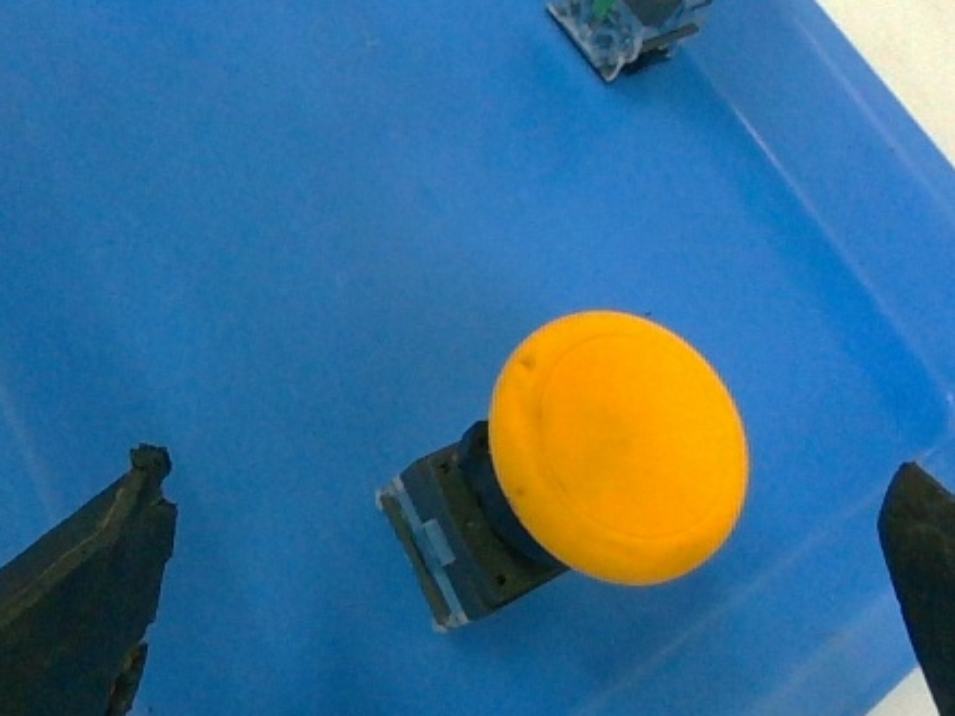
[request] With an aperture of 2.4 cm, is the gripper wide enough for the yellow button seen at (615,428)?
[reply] no
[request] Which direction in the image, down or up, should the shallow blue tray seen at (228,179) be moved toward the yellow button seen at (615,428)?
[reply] down
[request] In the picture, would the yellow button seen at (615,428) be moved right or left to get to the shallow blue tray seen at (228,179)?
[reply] left
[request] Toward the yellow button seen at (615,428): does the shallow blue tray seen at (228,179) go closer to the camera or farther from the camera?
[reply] closer
